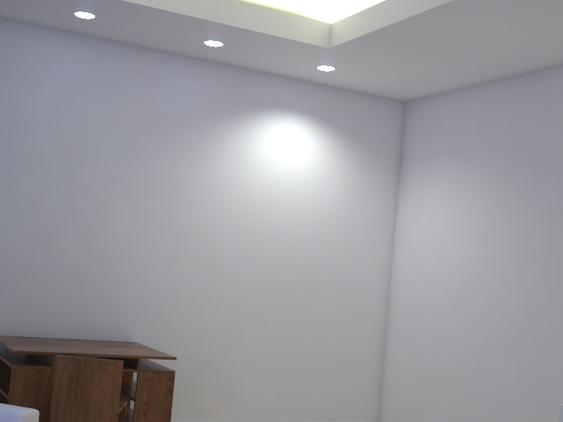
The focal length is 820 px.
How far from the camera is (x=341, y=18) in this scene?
516 centimetres

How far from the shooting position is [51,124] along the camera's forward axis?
5043 millimetres

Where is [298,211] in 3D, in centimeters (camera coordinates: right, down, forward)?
(12, 0, 585)

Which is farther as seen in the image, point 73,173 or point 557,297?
point 73,173

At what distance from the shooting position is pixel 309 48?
16.6 feet

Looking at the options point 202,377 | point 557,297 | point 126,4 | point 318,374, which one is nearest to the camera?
point 126,4

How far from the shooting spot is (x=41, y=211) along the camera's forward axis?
197 inches

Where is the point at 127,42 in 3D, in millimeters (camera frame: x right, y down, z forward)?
(-982, -1075, 5251)

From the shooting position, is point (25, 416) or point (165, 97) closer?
point (25, 416)

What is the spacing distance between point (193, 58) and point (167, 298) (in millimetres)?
1605

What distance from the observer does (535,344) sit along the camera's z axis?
4.88m

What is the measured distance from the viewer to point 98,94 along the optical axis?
5.19 m

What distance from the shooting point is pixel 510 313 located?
509 centimetres

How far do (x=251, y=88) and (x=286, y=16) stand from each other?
899mm

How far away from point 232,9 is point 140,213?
144 centimetres

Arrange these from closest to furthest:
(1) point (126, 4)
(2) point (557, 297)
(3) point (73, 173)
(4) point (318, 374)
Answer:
1. (1) point (126, 4)
2. (2) point (557, 297)
3. (3) point (73, 173)
4. (4) point (318, 374)

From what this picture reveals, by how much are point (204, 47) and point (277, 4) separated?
1.87 feet

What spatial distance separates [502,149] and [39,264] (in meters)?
2.99

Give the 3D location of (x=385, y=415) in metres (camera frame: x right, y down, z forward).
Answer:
(0.76, 1.51, 6.06)

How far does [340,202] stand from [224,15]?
184 cm

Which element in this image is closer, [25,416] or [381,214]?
[25,416]

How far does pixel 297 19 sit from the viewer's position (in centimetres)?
493

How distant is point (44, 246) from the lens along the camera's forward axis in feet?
16.4
